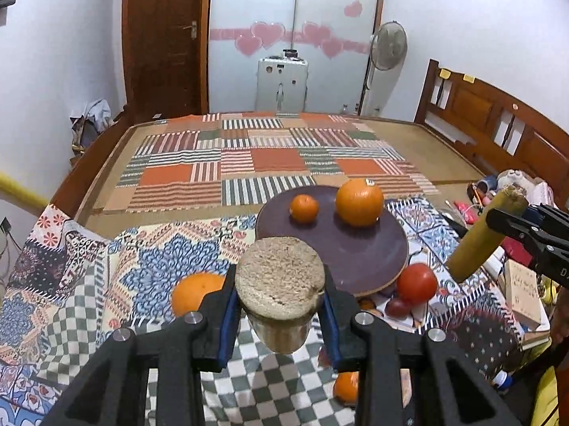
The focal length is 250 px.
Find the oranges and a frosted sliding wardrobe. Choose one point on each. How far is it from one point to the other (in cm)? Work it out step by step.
Oranges: pixel (360, 202), depth ≈ 29.8 cm
Frosted sliding wardrobe: pixel (296, 12), depth ≈ 153.3 cm
Difference in the image plane ≈ 160.9 cm
Depth difference = 153.3 − 29.8 = 123.5 cm
Total distance = √(difference in the image plane² + depth difference²) = √(160.9² + 123.5²) = 202.8 cm
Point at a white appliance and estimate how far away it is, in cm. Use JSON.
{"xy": [282, 84], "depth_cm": 159.3}
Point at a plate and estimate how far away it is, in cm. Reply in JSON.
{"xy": [364, 256], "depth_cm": 28.7}
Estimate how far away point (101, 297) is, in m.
0.232
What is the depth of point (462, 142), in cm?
119.1
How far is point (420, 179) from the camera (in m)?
0.860
